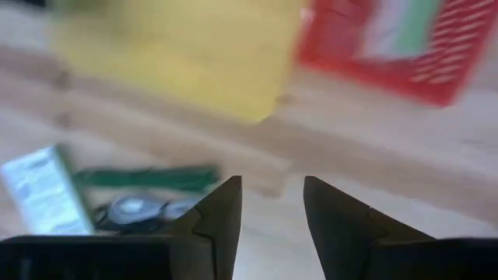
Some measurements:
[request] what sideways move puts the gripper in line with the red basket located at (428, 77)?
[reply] 4.5 inches to the right.
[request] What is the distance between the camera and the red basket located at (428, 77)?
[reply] 6.9 inches.
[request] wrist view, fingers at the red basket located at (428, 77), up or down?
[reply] Up.
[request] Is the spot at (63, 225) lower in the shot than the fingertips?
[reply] Yes.
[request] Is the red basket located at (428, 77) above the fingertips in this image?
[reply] Yes.
